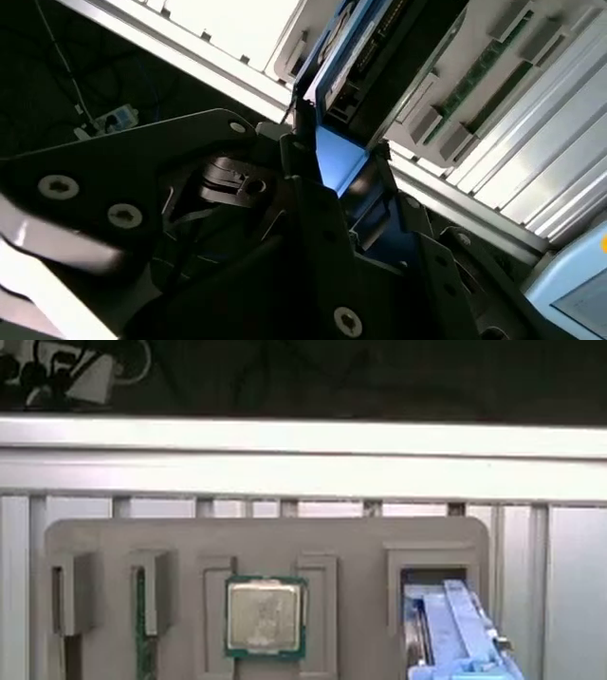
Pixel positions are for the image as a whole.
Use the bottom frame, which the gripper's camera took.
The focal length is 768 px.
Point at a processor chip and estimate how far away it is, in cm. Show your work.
Position in the image: (263, 616)
Opposite edges: (225, 616), (304, 616)
Size in pixels = 304 - 225 = 79 px
Actual size ≈ 3.5 cm
Distance = focal length * actual size / size in pixels = 768 * 3.5 / 79 = 34.0 cm
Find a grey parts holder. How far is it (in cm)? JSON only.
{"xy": [267, 555], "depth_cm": 35.0}
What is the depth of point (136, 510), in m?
0.358
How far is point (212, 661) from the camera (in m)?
0.347
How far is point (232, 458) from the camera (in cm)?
35.9
